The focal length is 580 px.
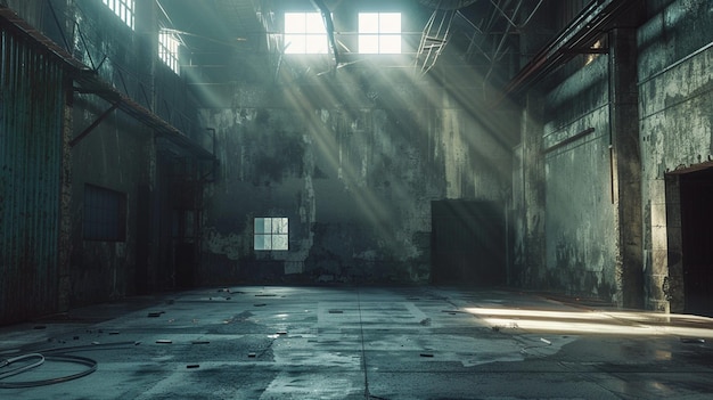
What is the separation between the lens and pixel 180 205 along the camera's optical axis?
61.1ft

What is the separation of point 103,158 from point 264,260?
23.7ft

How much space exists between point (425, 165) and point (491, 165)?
2230 millimetres

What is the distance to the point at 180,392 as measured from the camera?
4.70 m

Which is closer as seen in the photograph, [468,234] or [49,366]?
[49,366]

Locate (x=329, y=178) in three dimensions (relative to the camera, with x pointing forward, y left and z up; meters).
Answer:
(19.55, 0.90, 0.73)

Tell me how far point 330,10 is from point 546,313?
8.70m

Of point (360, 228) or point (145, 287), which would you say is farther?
point (360, 228)

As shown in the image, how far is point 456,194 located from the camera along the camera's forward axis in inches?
769

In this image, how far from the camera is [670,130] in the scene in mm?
10664

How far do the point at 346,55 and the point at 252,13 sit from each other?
13.5 feet

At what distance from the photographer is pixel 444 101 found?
19.7m

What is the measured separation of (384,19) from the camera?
19.8m

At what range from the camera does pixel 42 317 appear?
10.0 meters

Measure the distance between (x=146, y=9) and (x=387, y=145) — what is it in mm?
8534

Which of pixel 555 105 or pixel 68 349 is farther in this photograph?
pixel 555 105

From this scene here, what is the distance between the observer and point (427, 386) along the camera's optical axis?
16.0 feet

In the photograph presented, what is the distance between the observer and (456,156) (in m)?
19.7

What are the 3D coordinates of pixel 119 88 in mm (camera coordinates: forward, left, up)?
(13914, 5705, 2682)

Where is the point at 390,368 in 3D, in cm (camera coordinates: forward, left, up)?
(563, -33, -164)

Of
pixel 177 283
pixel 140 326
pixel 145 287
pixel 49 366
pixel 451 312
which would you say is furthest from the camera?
pixel 177 283

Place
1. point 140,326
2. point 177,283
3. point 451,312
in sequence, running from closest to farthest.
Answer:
point 140,326, point 451,312, point 177,283

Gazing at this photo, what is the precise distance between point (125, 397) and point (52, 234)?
7040 millimetres
